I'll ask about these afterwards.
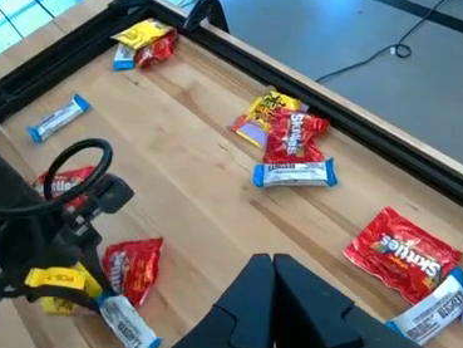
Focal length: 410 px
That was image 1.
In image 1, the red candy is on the right.
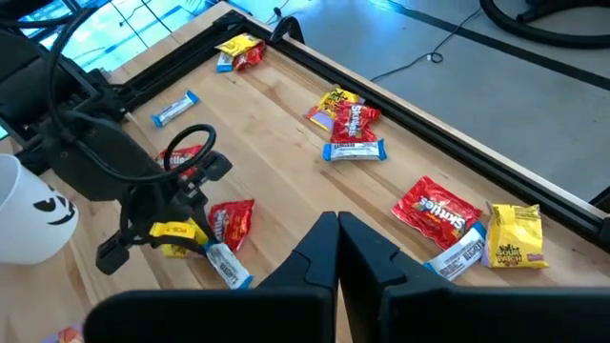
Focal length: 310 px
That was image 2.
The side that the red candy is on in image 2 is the right.
